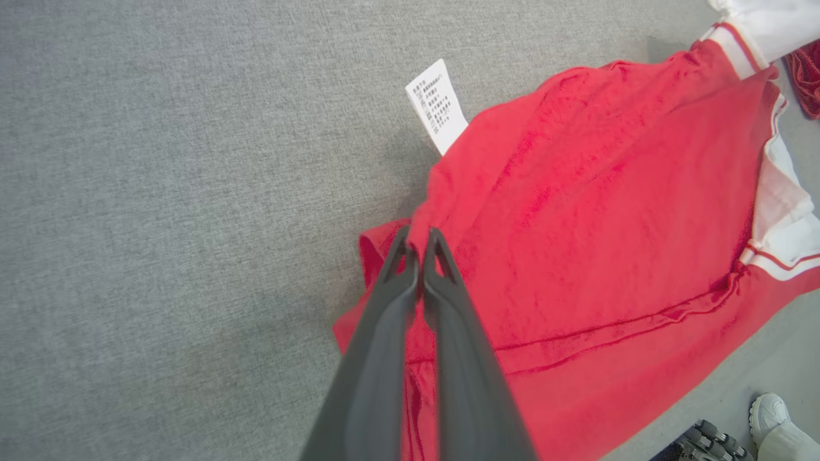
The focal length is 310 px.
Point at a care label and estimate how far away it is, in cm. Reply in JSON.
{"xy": [439, 105], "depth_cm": 13.6}
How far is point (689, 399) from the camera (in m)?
0.23
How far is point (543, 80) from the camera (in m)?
0.21
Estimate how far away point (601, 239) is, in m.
0.20
